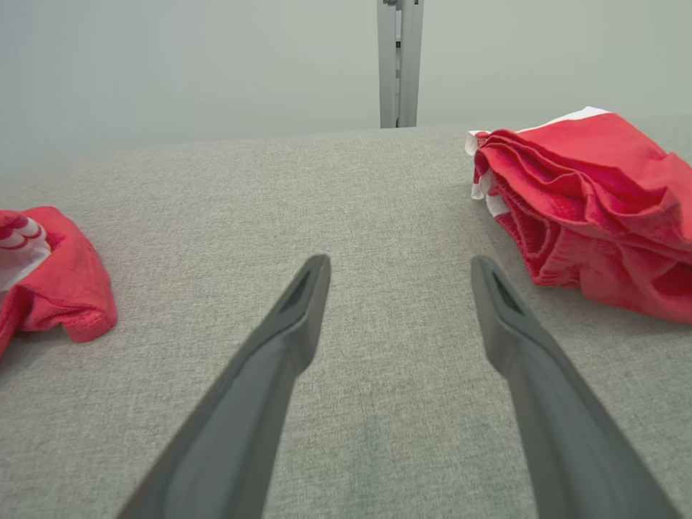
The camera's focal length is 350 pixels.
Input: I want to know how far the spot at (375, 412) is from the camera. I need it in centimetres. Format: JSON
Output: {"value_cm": 16.0}
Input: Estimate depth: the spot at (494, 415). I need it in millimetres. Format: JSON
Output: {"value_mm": 153}
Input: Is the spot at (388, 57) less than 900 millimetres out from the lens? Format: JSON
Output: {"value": true}
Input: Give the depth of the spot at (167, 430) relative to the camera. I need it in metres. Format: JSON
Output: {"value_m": 0.165}
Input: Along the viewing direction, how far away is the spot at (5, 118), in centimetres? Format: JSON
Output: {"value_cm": 63.1}
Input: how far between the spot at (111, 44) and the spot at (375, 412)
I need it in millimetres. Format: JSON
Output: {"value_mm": 700}
